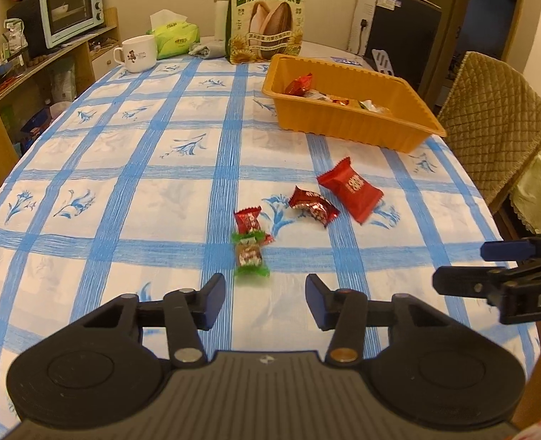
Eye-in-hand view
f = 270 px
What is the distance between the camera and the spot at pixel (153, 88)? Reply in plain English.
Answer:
Around 0.451 metres.
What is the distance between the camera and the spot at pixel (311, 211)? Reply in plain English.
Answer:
Around 0.266 metres.
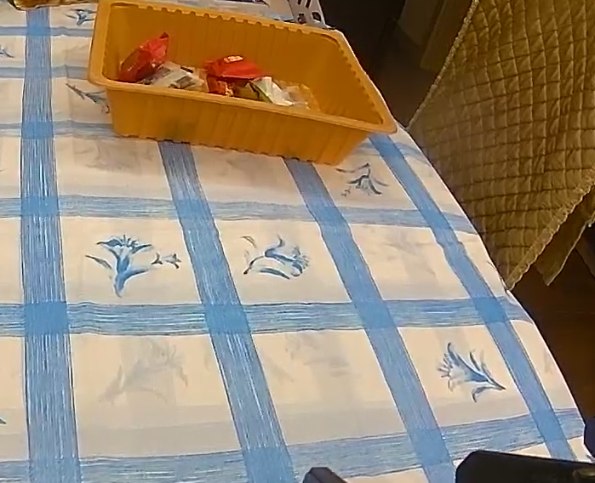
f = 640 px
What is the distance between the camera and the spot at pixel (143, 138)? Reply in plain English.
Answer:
Around 0.552 metres.
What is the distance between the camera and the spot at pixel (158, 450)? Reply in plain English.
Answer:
Around 0.333 metres.
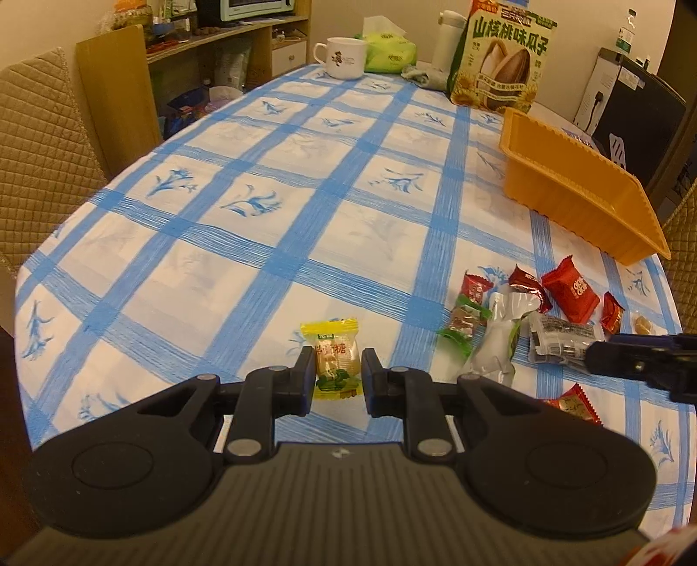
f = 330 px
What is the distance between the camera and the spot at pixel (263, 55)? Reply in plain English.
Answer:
Around 1.040 metres.
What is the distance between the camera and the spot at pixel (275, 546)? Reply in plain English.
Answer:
Around 0.035 metres.
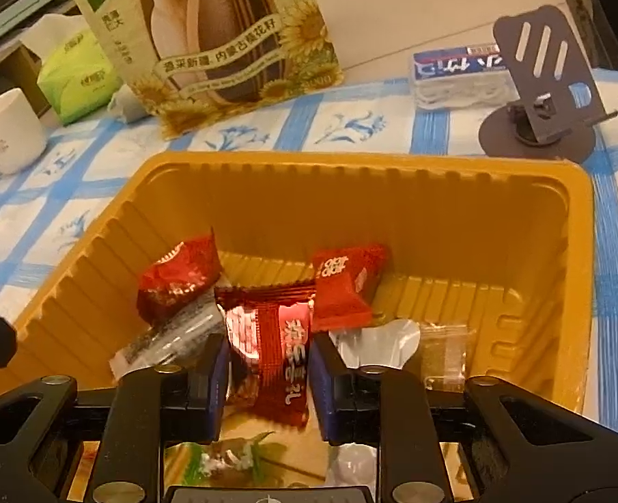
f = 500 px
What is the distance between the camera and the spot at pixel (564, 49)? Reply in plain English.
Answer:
Around 0.281 metres.
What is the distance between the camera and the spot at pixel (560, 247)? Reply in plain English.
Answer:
Around 0.199 metres.
